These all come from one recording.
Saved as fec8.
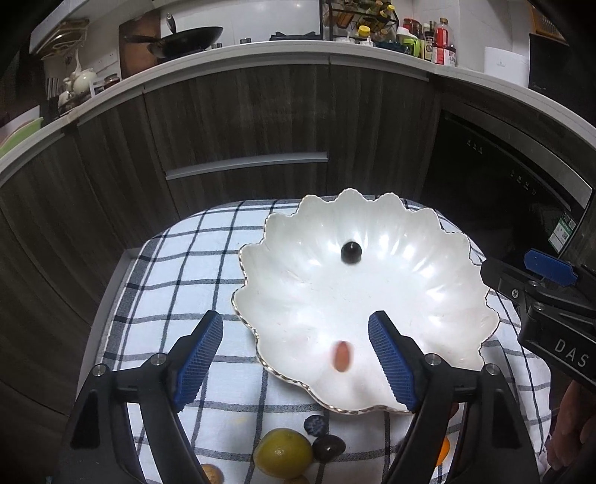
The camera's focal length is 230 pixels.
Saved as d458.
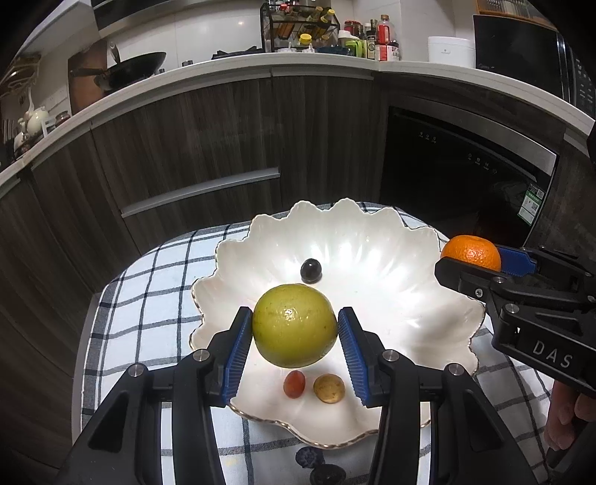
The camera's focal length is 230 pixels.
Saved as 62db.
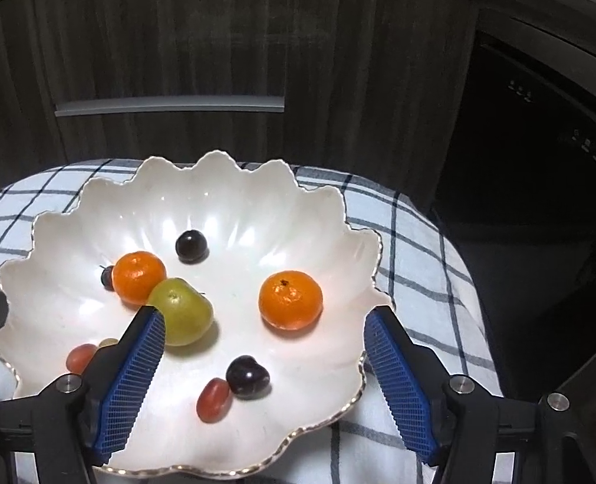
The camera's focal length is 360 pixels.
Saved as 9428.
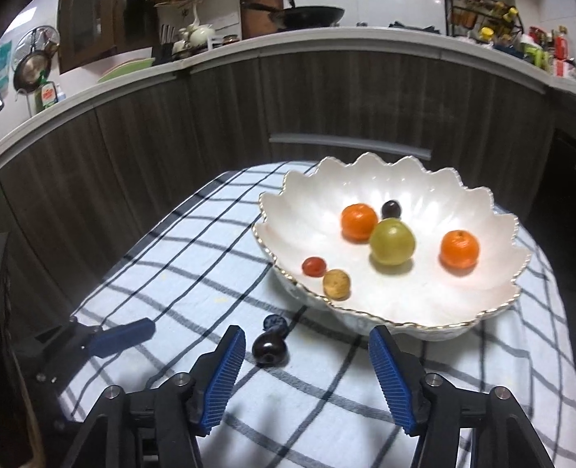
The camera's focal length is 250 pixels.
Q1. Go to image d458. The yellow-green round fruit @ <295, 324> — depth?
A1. About 0.099 m

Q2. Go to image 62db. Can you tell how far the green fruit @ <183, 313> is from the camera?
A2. About 0.225 m

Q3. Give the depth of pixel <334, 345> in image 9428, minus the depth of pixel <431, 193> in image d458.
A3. -0.406 m

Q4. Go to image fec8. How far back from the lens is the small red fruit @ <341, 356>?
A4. About 0.209 m

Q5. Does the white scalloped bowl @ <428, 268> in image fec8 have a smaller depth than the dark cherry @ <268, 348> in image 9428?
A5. No

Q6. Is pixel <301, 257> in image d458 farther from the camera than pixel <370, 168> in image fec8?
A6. No

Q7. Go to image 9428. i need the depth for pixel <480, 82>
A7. About 0.472 m

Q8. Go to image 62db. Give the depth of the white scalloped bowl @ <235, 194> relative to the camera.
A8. About 0.330 m

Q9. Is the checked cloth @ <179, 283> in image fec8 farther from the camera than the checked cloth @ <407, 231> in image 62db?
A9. No

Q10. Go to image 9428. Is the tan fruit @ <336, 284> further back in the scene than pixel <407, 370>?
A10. Yes

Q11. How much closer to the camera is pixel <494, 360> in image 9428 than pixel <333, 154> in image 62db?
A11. 0.711 m

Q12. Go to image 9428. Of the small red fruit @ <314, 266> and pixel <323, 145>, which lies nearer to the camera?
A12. The small red fruit @ <314, 266>

